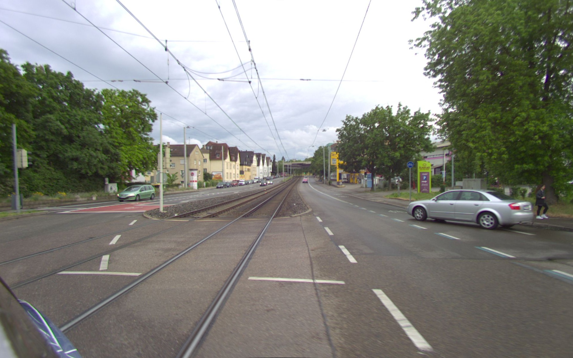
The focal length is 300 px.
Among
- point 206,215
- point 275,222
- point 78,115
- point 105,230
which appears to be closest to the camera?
point 105,230

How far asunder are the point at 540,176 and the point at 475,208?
23.1 feet

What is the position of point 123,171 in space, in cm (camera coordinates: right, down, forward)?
(-2282, -89, 4273)

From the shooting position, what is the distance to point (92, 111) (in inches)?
1394

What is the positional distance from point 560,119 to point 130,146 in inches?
1609

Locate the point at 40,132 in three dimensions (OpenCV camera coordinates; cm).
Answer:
(-2213, -406, 2730)

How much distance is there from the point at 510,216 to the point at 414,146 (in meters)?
32.9

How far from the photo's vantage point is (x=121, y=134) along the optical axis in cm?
3869

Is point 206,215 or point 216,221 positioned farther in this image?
point 206,215

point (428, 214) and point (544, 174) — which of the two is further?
point (544, 174)

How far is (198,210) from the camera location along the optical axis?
57.0 feet

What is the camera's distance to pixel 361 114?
43.6 metres

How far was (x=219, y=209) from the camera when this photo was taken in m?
18.9

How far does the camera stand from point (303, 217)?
12055 mm

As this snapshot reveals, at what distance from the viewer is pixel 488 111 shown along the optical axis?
1420cm

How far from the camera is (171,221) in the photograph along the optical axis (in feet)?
36.0

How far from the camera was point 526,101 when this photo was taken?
13.4 meters

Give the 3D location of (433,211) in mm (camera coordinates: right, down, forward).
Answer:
(6205, 1357, 12234)

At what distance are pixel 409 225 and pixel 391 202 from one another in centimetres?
1318

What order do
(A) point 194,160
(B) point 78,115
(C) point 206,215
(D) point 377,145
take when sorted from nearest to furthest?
(C) point 206,215
(B) point 78,115
(D) point 377,145
(A) point 194,160

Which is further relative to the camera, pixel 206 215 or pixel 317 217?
pixel 206 215

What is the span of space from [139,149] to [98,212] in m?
28.6

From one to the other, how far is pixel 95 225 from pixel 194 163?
2824 inches
